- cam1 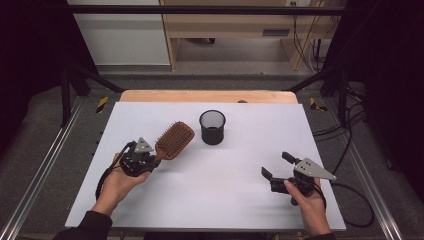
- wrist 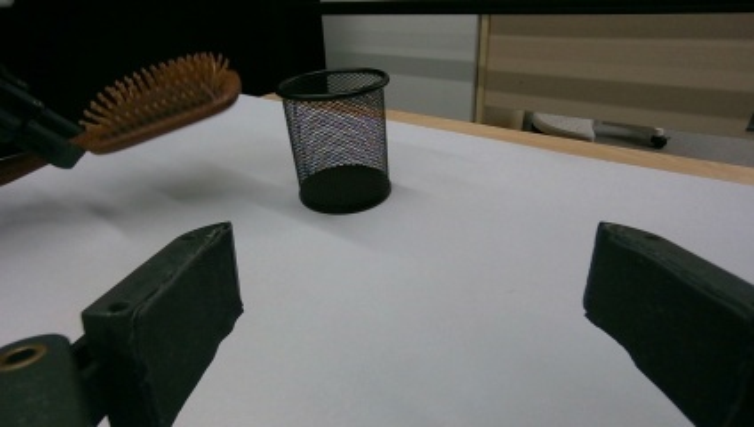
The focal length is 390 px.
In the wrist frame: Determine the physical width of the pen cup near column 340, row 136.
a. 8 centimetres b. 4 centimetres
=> a
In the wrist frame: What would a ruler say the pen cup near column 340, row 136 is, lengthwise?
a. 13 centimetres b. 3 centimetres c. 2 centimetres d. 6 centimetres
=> a
